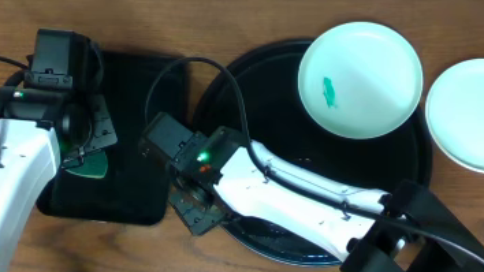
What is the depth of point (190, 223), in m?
0.80
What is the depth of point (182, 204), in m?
0.81
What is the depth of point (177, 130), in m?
0.71
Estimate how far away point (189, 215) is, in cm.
80.6
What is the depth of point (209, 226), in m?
0.80
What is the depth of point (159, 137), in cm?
70.4
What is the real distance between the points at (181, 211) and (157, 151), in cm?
11.8
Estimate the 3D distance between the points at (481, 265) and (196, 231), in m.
0.39
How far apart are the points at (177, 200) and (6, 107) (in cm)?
29.6
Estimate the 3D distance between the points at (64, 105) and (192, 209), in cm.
27.0
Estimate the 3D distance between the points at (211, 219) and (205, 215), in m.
0.009
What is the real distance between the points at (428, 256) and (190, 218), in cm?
35.8
